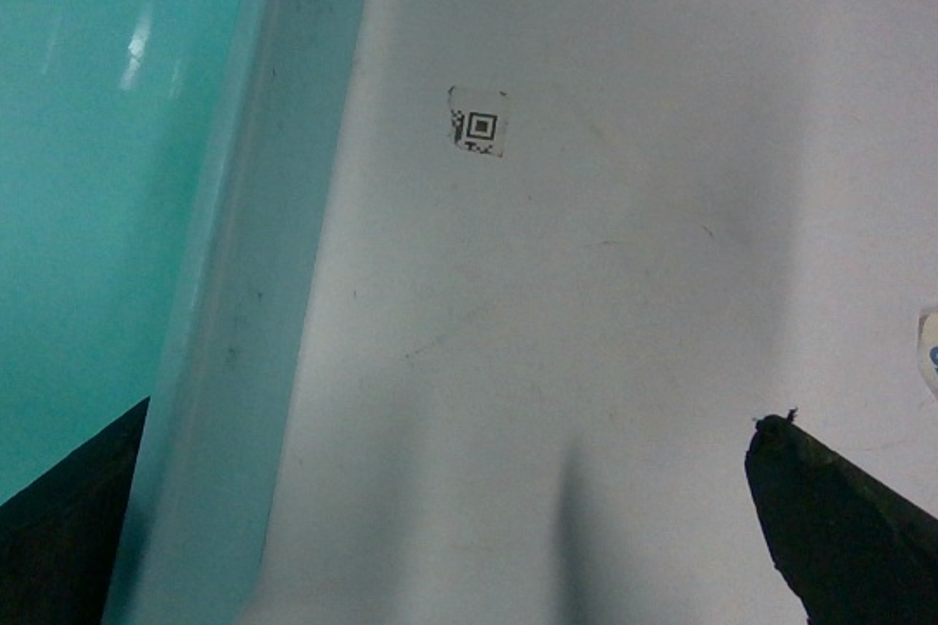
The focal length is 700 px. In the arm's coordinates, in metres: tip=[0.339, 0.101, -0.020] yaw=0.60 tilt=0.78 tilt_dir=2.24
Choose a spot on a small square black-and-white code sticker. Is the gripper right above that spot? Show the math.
Small square black-and-white code sticker: at (481, 123)
Spot straight below the gripper: (461, 429)
Offset right in the image ≈ 0.006 m
Offset up in the image ≈ 0.082 m
Image right, in the arm's axes = (cos(yaw), sin(yaw)) = (cos(0.60), sin(0.60)) = (0.825, 0.565)
Image up, in the arm's axes = (-sin(yaw), cos(yaw)) = (-0.565, 0.825)
Move = offset right × image right + offset up × image up = 0.006 × (0.825, 0.565) + 0.082 × (-0.565, 0.825) = (-0.041, 0.071) m
Goal = tip + move = (0.339, 0.101) + (-0.041, 0.071) = (0.298, 0.172) m
Distance to move = √((-0.041)² + 0.071²) = 0.082 m
Lined up (within 0.02 m)? 0.082 ≥ 0.02, so no
